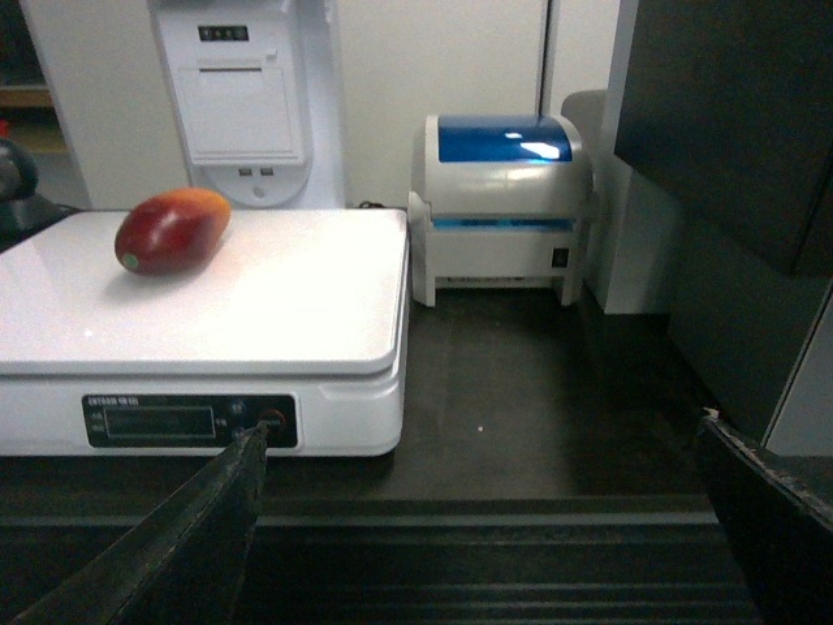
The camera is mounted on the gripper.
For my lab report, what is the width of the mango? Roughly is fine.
78 millimetres

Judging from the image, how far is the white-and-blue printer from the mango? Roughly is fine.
286 millimetres

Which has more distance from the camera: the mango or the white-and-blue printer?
the white-and-blue printer

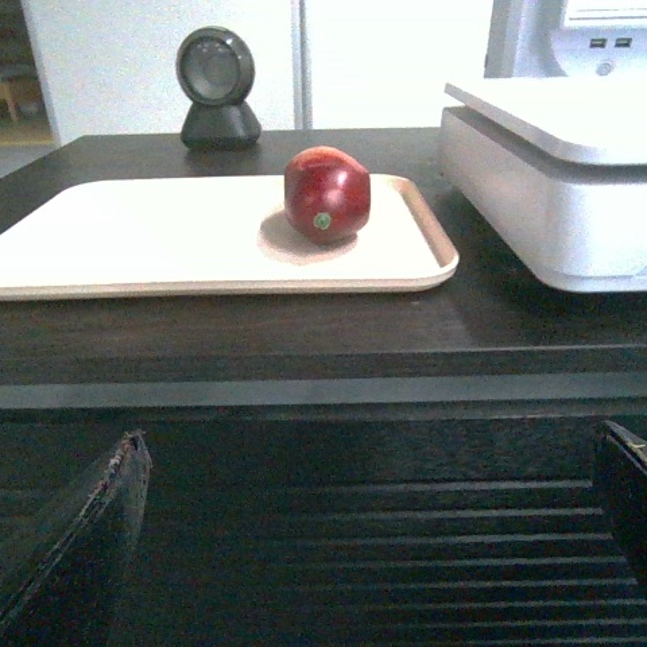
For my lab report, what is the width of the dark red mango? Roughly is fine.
57 millimetres

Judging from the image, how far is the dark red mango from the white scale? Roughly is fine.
154 millimetres

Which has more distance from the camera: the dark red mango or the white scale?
the dark red mango

